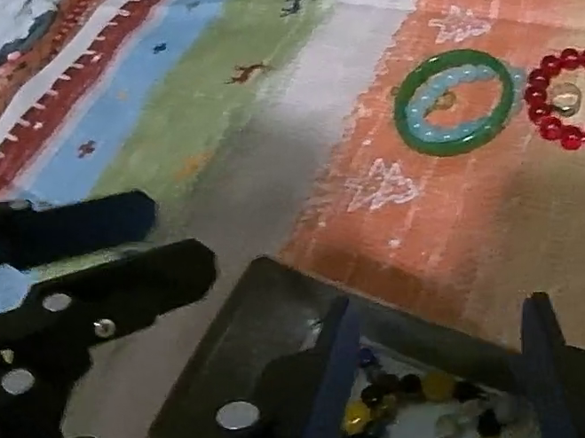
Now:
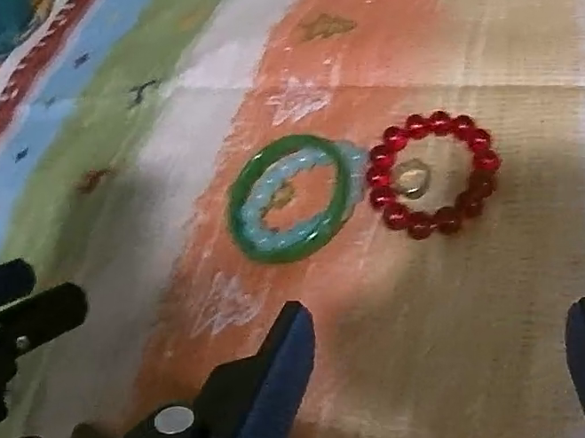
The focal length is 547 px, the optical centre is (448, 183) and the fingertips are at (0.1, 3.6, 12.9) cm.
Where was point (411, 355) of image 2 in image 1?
[561, 241]
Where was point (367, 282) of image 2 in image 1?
[524, 177]
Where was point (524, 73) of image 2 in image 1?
out of view
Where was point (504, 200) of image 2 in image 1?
out of view
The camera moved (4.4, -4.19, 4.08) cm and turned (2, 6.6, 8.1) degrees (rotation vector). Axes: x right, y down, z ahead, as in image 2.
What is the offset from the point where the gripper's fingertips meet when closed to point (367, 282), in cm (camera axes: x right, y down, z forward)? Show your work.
Match in image 1: (524, 177)
Lens distortion: small
Without the rotation = (524, 177) rotated by (-2, -6.6, -8.1) degrees = (460, 190)
Shift in x = 460 - 367 = 93 px
Pixels from centre = 460 - 448 = 12 px
Depth = (focal length * move right - pixels from centre * move ahead) / shift = (547 * 4.4 - 12 * 4.08) / 93 = (2406.8 - 48.96) / 93 = 2357.84 / 93 = 25.4 cm
Right of the camera = (x - centre x) * depth / focal length = (367 - 448) * 25.4 / 547 = -3.8 cm
Down from the camera = (y - centre y) * depth / focal length = (282 - 183) * 25.4 / 547 = 4.6 cm
Offset = (right, down, depth) - fingertips = (-3.8, 4.6, 25.4) - (0.1, 3.6, 12.9) = (-3.9, 1.0, 12.5) cm
Between the fingers? no
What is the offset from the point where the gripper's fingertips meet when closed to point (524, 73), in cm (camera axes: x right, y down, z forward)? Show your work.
Match in image 1: out of view, so can't triangulate
Depth: about 30.6 cm
Right of the camera: about 4.3 cm
Down from the camera: about -6.3 cm
Offset = (right, down, depth) - fingertips = (4.3, -6.3, 30.6) - (0.1, 3.6, 12.9) = (4.2, -9.9, 17.7) cm
Between the fingers? no
